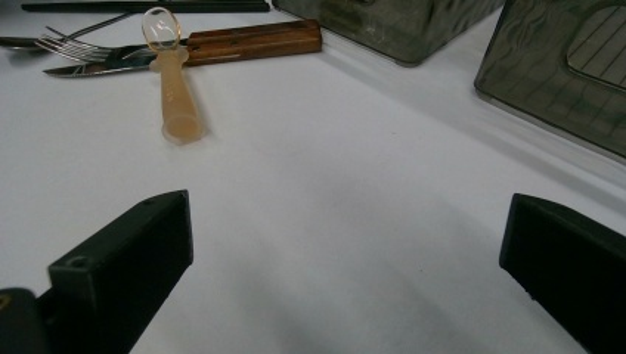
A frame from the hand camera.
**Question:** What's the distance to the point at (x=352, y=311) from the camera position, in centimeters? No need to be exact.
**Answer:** 12cm or so.

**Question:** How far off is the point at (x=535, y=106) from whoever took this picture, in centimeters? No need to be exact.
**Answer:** The camera is 17cm from the point at (x=535, y=106).

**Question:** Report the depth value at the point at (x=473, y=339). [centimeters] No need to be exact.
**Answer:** About 11cm.

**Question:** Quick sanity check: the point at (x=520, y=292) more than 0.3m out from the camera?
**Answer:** no

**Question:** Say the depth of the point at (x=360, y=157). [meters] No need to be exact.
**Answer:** Roughly 0.17m from the viewpoint.

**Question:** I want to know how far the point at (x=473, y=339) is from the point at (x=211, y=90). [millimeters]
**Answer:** I get 195mm.

